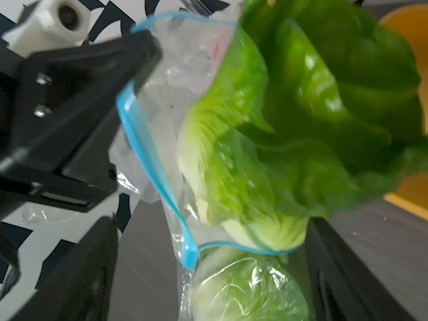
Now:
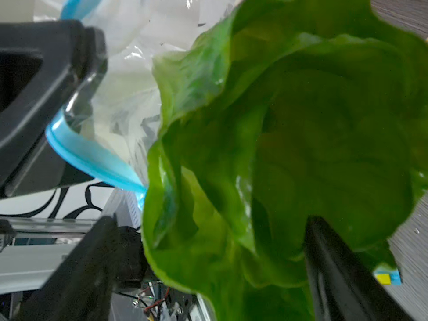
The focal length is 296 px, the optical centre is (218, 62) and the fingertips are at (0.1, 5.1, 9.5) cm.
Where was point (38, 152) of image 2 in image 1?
[106, 120]
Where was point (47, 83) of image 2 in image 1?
[127, 60]
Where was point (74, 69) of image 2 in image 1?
[148, 50]
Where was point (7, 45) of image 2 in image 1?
[91, 51]
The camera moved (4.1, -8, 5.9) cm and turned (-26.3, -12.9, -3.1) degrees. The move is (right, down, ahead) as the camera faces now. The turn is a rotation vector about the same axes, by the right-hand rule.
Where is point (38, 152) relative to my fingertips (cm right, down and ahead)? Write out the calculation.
In image 1: (106, 120)
Lens distortion: small
Corrected for the turn = (106, 120) rotated by (26.3, 12.9, 3.1) degrees = (178, -23)
Shift in y = -23 - 152 = -175 px
Pixels from centre = -23 - 62 = -85 px
Depth = (focal length * move down - pixels from centre * move ahead) / shift = (296 * (-8) - (-85) * 5.9) / (-175) = (-2368 - (-501.5)) / (-175) = -1866.5 / (-175) = 10.7 cm
Right of the camera ~ -6.5 cm
Down from the camera ~ 3.0 cm
From the fingertips = (right, down, depth) - fingertips = (-6.5, 3.0, 10.7) - (0.1, 5.1, 9.5) = (-6.6, -2.1, 1.2) cm
Between the fingers? no
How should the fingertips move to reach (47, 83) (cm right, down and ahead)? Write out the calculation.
In image 1: (127, 60)
Lens distortion: small
Corrected for the turn = (127, 60) rotated by (26.3, 12.9, 3.1) degrees = (195, -88)
Shift in y = -88 - 83 = -171 px
Pixels from centre = -88 - 62 = -150 px
Depth = (focal length * move down - pixels from centre * move ahead) / shift = (296 * (-8) - (-150) * 5.9) / (-171) = (-2368 - (-885)) / (-171) = -1483 / (-171) = 8.7 cm
Right of the camera = (x - centre x) * depth / focal length = (47 - 218) * 8.7 / 296 = -5.0 cm
Down from the camera = (y - centre y) * depth / focal length = (83 - 62) * 8.7 / 296 = 0.6 cm
From the fingertips = (right, down, depth) - fingertips = (-5.0, 0.6, 8.7) - (0.1, 5.1, 9.5) = (-5.1, -4.5, -0.8) cm
Between the fingers? no
